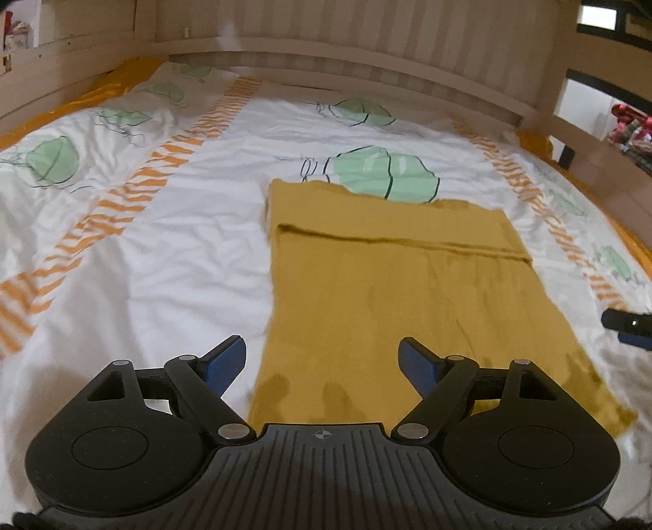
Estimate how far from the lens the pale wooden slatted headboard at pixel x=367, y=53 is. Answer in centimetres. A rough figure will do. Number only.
97
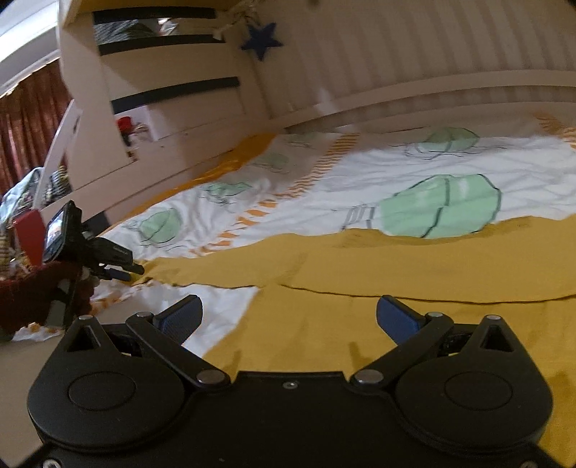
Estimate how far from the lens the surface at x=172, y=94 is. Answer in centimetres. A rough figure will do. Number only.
93
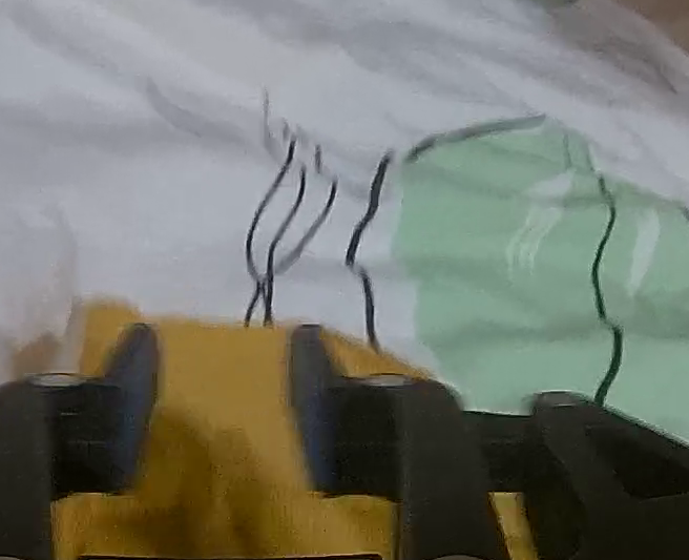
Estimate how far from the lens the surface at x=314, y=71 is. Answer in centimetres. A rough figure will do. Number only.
35
